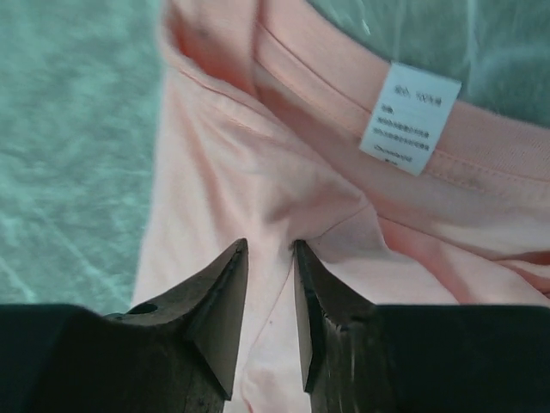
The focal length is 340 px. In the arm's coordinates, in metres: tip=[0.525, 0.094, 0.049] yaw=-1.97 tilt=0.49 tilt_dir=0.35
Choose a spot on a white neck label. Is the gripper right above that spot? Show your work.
White neck label: at (411, 112)
Going straight down, the gripper lands at: (274, 239)
Gap right in the image ≈ 0.048 m
Gap up in the image ≈ 0.059 m
Image right, in the arm's axes = (cos(yaw), sin(yaw)) = (cos(-1.97), sin(-1.97)) = (-0.389, -0.921)
Image up, in the arm's axes = (-sin(yaw), cos(yaw)) = (0.921, -0.389)
Move = gap right * image right + gap up * image up = 0.048 * (-0.389, -0.921) + 0.059 * (0.921, -0.389) = (0.036, -0.067) m
Goal = tip + move = (0.525, 0.094) + (0.036, -0.067) = (0.561, 0.027) m
Distance to move = sqrt(0.036^2 + (-0.067)^2) = 0.076 m
Lined up (within 0.02 m)? 0.076 >= 0.02, so no
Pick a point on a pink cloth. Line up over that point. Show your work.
Pink cloth: at (270, 92)
Going straight down, the gripper lands at: (274, 239)
Gap right in the image ≈ -0.007 m
Gap up in the image ≈ 0.062 m
Image right, in the arm's axes = (cos(yaw), sin(yaw)) = (cos(-1.97), sin(-1.97)) = (-0.389, -0.921)
Image up, in the arm's axes = (-sin(yaw), cos(yaw)) = (0.921, -0.389)
Move = gap right * image right + gap up * image up = -0.007 * (-0.389, -0.921) + 0.062 * (0.921, -0.389) = (0.060, -0.018) m
Goal = tip + move = (0.525, 0.094) + (0.060, -0.018) = (0.585, 0.076) m
Distance to move = sqrt(0.060^2 + (-0.018)^2) = 0.063 m
Already lined up (within 0.02 m)? 0.063 >= 0.02, so no
